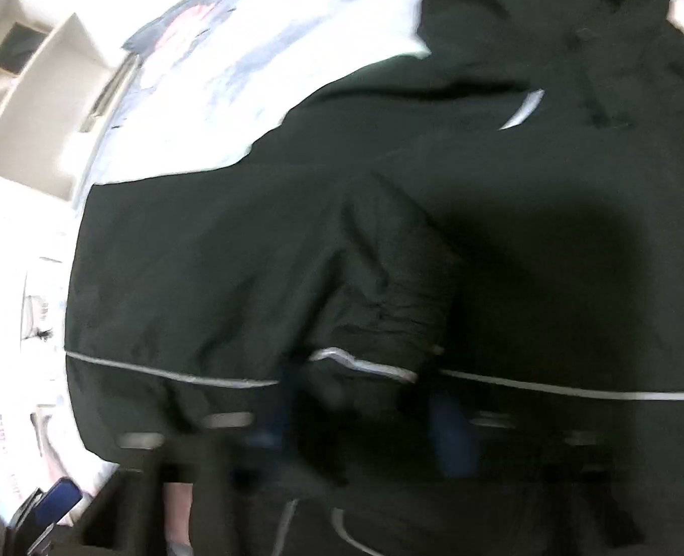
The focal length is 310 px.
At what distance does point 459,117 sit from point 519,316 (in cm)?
10.3

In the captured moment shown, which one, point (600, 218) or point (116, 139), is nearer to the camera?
point (600, 218)

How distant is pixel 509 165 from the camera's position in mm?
110

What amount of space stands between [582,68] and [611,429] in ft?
0.561

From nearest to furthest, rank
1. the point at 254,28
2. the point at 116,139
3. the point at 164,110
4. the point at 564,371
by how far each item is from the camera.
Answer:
the point at 564,371, the point at 254,28, the point at 164,110, the point at 116,139

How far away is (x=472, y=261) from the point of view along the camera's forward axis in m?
0.114

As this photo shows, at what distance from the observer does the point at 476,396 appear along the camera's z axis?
0.342ft

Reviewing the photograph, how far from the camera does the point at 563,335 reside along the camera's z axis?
0.091m

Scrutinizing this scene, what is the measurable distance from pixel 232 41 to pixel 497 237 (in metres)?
0.437

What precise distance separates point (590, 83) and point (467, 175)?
0.093m

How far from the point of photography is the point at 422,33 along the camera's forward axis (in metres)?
0.141

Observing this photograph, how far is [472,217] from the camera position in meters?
0.116

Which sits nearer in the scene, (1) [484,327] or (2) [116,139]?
(1) [484,327]

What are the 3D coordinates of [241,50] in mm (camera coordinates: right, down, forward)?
(-132, -286, 300)

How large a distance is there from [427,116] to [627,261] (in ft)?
0.390

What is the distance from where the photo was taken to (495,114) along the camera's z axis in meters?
0.126

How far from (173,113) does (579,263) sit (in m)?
0.495

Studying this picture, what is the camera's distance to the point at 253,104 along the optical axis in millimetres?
253

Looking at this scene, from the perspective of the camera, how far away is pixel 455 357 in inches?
4.37

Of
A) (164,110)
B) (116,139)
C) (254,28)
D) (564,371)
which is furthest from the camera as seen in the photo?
(116,139)

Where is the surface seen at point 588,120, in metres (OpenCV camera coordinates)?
(0.117, -0.077, 0.099)

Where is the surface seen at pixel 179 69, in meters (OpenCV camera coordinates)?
(-0.314, -0.391, 0.431)

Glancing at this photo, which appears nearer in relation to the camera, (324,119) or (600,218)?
(600,218)
